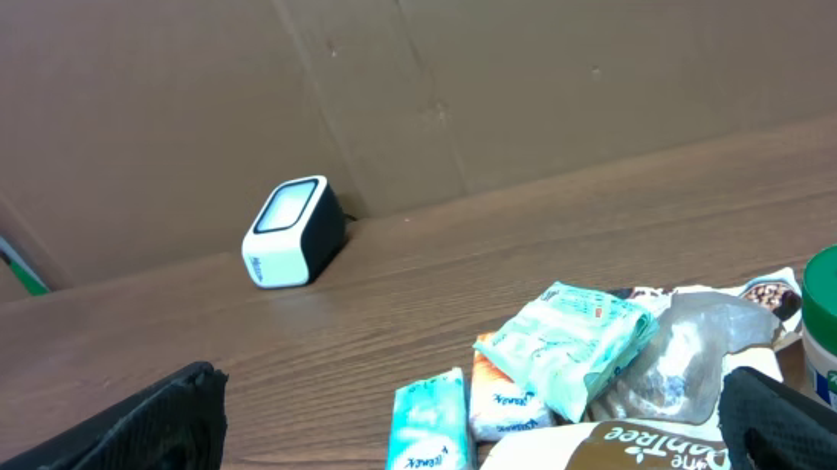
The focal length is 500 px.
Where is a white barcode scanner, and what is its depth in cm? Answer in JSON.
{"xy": [297, 234], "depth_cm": 55.5}
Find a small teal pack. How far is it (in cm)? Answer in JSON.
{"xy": [429, 452], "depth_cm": 28.2}
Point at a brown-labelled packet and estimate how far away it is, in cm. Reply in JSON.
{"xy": [630, 453], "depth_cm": 19.8}
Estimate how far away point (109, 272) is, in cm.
85.1
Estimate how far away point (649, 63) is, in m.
0.553
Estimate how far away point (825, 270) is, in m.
0.230
